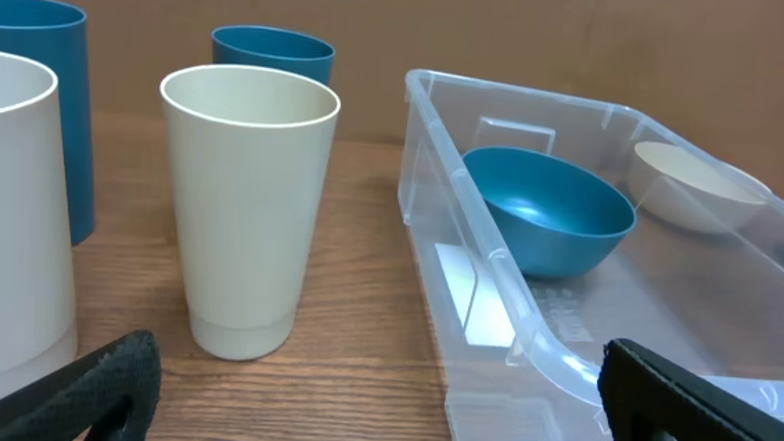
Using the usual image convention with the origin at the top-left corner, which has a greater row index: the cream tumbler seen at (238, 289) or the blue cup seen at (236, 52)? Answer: the cream tumbler
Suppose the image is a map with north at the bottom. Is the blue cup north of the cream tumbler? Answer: no
